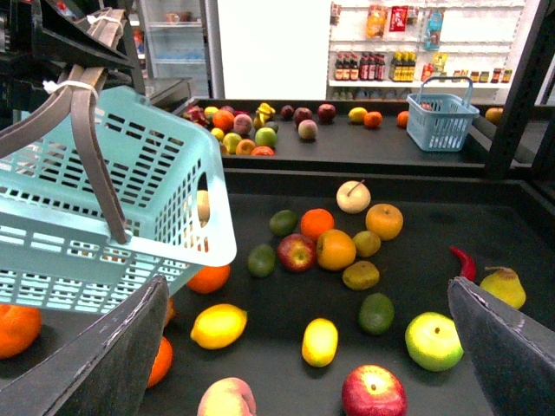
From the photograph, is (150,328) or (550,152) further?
(550,152)

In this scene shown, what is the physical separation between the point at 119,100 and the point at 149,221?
21.1cm

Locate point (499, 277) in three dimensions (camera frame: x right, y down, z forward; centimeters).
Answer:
(39.3, 11.6, 60.4)

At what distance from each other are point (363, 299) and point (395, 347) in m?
0.110

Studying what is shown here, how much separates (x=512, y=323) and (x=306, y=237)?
25.31 inches

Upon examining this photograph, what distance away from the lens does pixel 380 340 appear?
0.572 meters

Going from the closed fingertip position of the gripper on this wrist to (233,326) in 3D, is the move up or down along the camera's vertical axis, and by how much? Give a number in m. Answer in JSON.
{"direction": "down", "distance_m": 0.158}

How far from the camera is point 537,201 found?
2.763 feet

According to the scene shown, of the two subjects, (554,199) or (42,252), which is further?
(554,199)

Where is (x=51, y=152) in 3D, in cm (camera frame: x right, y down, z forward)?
(-35.0, -9.2, 53.1)

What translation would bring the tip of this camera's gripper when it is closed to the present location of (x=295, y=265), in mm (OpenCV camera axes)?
(28, 84, 590)

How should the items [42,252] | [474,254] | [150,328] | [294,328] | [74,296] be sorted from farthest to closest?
1. [474,254]
2. [294,328]
3. [74,296]
4. [42,252]
5. [150,328]

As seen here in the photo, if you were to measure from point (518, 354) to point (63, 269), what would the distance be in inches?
15.38

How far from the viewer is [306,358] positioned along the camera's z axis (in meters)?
0.523

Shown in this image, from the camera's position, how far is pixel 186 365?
21.13 inches

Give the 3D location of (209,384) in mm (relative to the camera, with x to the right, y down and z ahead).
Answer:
(-101, 256, 509)

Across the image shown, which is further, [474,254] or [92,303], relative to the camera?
[474,254]

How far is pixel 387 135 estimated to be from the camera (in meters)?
1.425

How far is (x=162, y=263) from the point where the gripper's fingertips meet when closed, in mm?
305

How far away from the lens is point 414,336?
51.6cm

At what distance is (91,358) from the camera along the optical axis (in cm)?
6.7

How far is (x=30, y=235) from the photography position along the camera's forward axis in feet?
1.016

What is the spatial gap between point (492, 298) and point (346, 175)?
88.9 cm

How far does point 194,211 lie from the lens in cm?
51.1

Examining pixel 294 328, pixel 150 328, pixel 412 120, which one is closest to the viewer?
pixel 150 328

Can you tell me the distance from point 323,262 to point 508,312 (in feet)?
2.054

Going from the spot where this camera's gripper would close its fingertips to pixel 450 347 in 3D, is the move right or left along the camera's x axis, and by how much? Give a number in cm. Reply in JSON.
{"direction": "right", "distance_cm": 23.9}
